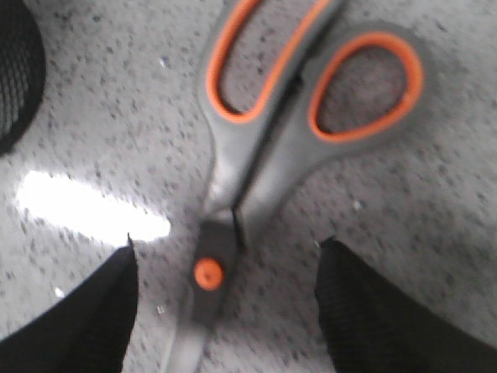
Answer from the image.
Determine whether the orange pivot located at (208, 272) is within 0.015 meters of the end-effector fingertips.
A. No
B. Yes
A
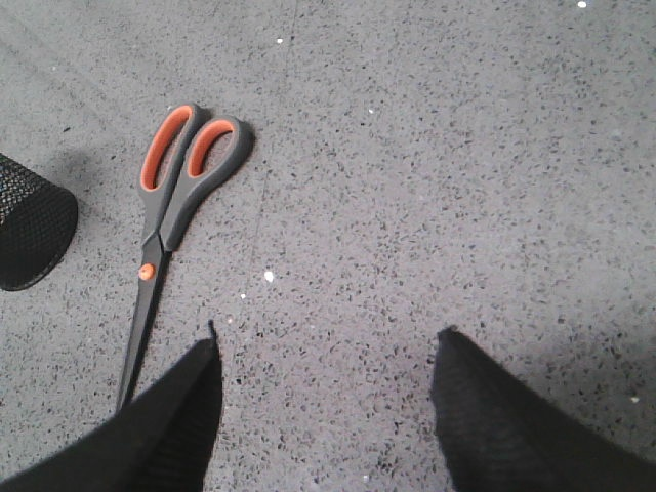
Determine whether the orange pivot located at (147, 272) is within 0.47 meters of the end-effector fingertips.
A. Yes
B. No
A
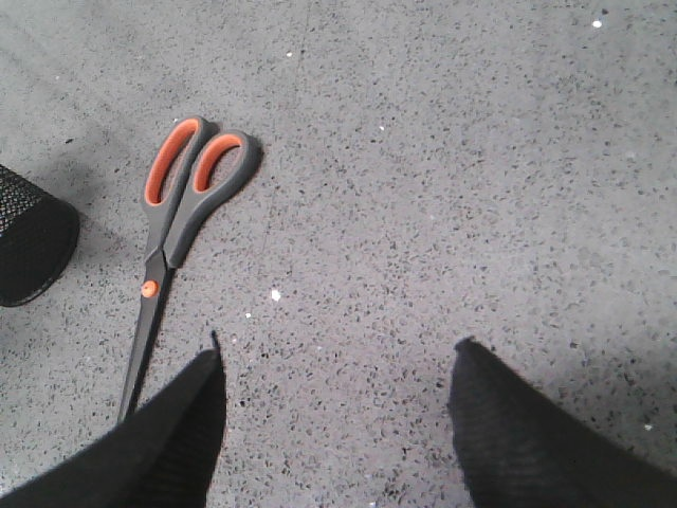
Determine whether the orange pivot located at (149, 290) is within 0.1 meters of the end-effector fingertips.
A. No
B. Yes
A
